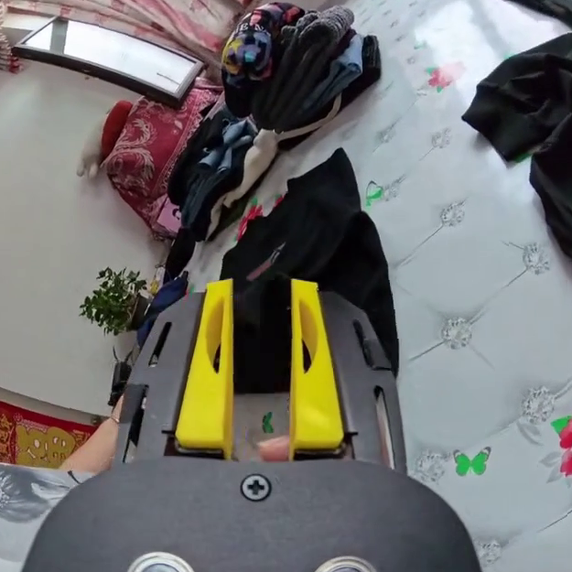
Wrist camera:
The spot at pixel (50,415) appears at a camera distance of 4.5 feet.
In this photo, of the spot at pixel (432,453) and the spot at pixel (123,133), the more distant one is the spot at pixel (123,133).
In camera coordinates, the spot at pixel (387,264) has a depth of 1.2 feet.
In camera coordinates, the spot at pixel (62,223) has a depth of 4.6 feet.
